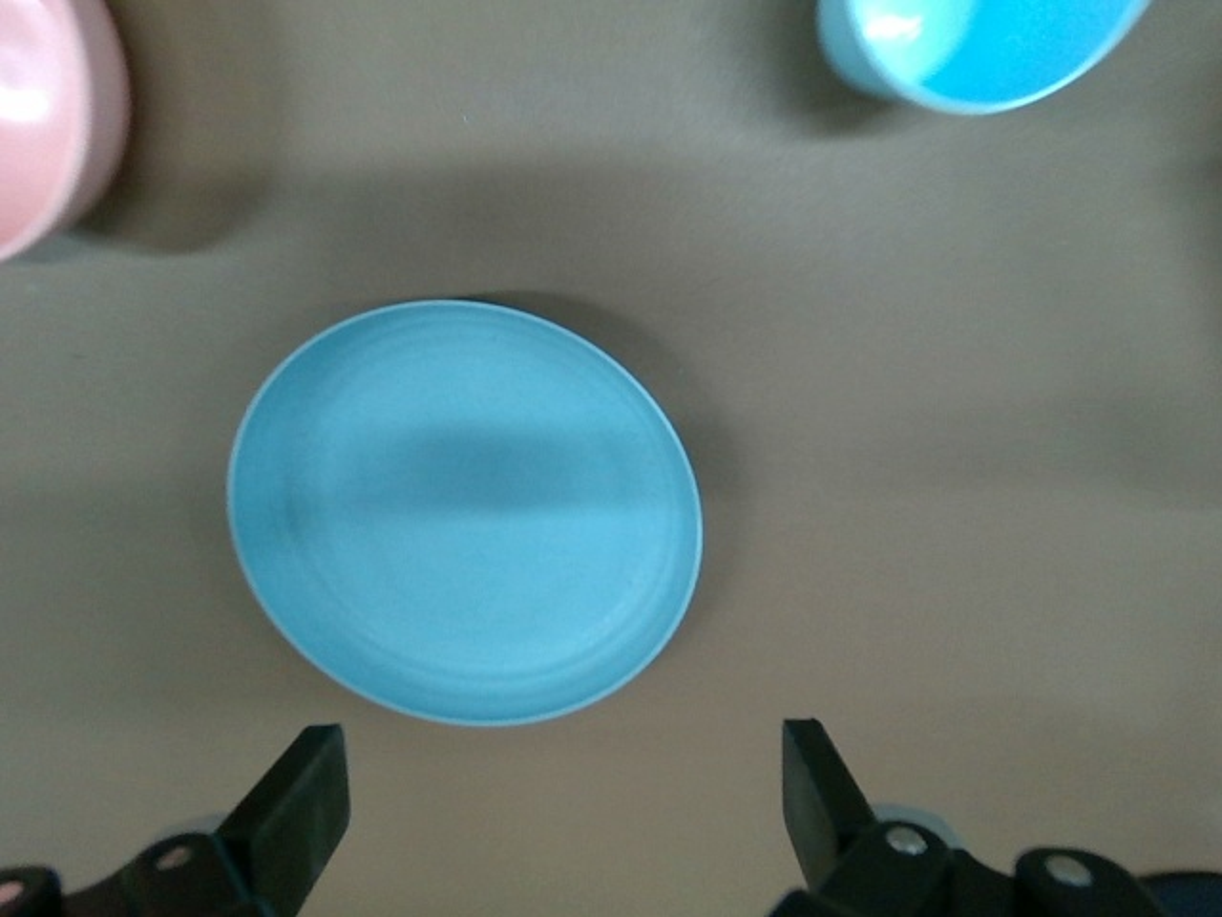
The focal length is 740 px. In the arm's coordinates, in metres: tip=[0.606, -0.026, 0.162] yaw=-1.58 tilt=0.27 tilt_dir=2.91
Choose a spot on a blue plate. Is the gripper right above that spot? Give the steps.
Blue plate: pixel (464, 501)
Spot straight below the gripper: (610, 455)
Offset right in the picture: about -0.065 m
Offset up in the picture: about -0.024 m
Picture right, in the arm's axes = (cos(yaw), sin(yaw)) = (cos(-1.58), sin(-1.58)) = (-0.009, -1.000)
Picture up, in the arm's axes = (-sin(yaw), cos(yaw)) = (1.000, -0.009)
Move = offset right * picture right + offset up * picture up = -0.065 * (-0.009, -1.000) + (-0.024) * (1.000, -0.009) = (-0.023, 0.065) m
Target = tip + move = (0.606, -0.026) + (-0.023, 0.065) = (0.583, 0.039) m
Distance to move = sqrt((-0.023)^2 + 0.065^2) = 0.069 m
Lined up (within 0.02 m)? 0.069 >= 0.02, so no
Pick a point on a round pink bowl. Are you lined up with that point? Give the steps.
Round pink bowl: pixel (48, 148)
Spot straight below the gripper: (610, 455)
Offset right in the picture: about -0.206 m
Offset up in the picture: about 0.124 m
Picture right, in the arm's axes = (cos(yaw), sin(yaw)) = (cos(-1.58), sin(-1.58)) = (-0.009, -1.000)
Picture up, in the arm's axes = (-sin(yaw), cos(yaw)) = (1.000, -0.009)
Move = offset right * picture right + offset up * picture up = -0.206 * (-0.009, -1.000) + 0.124 * (1.000, -0.009) = (0.126, 0.205) m
Target = tip + move = (0.606, -0.026) + (0.126, 0.205) = (0.732, 0.179) m
Distance to move = sqrt(0.126^2 + 0.205^2) = 0.241 m
Lined up (within 0.02 m)? 0.241 >= 0.02, so no
